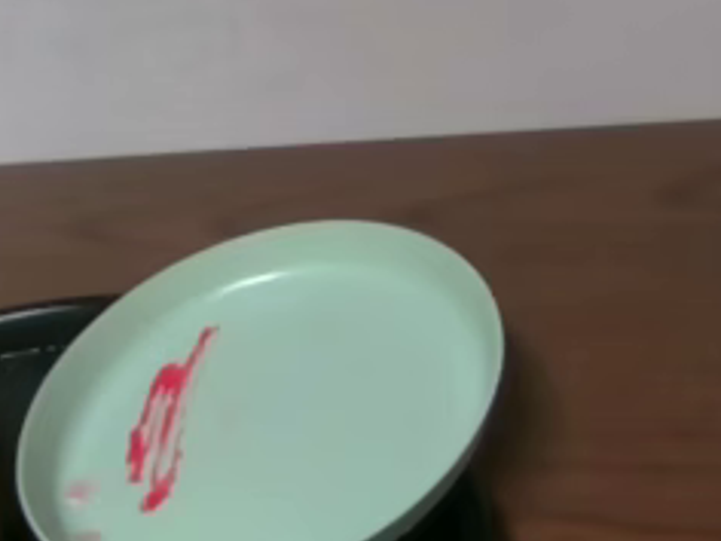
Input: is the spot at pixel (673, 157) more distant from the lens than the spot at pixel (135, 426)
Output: yes
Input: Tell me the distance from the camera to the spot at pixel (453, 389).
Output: I'd say 35 centimetres.
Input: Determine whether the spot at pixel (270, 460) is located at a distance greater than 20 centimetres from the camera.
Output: yes
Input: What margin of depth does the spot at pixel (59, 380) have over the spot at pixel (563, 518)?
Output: Estimated 5 centimetres.
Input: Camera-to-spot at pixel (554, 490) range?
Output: I'd say 35 centimetres.
